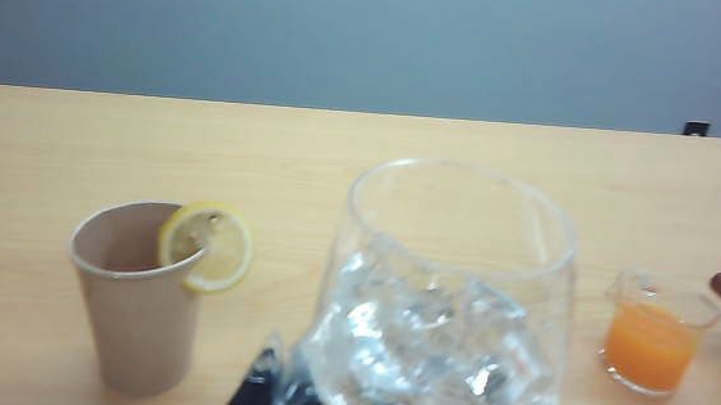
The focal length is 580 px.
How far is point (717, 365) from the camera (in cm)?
40.9
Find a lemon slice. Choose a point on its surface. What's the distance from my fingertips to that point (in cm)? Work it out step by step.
Where the fingertips would meet: at (280, 373), depth ≈ 9.5 cm
Lemon slice: at (211, 226), depth ≈ 32.0 cm
Ahead = object depth - fingertip depth = 32.0 - 9.5 = 22.5 cm
Right of the fingertips ≈ -6.0 cm
Down from the fingertips ≈ 1.0 cm
Straight-line distance = √(ahead² + right² + down²) = √(22.5² + (-6.0)² + 1.0²) = 23.3 cm
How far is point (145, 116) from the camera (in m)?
0.711
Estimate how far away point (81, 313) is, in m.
0.390
